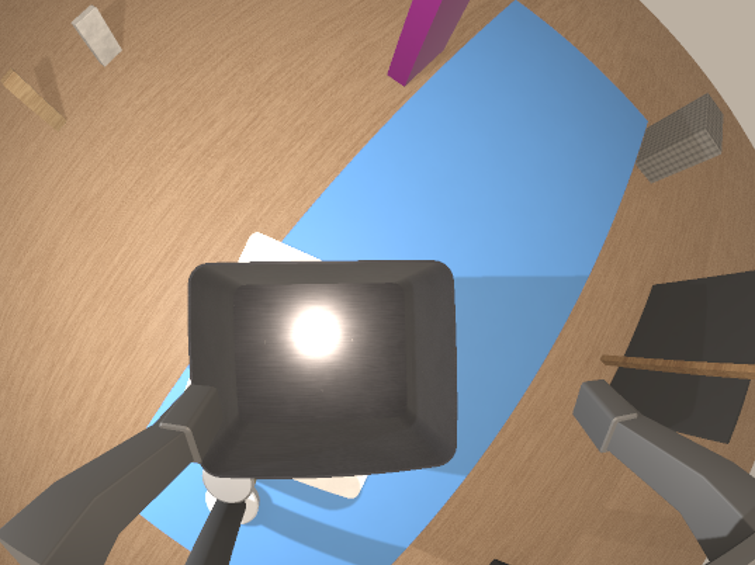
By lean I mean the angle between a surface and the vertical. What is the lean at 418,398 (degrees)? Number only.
0
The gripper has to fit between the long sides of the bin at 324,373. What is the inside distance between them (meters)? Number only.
0.219
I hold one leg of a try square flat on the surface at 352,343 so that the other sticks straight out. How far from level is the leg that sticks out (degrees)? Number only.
90
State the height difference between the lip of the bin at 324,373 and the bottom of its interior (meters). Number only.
0.208
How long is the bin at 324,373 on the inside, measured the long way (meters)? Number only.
0.271
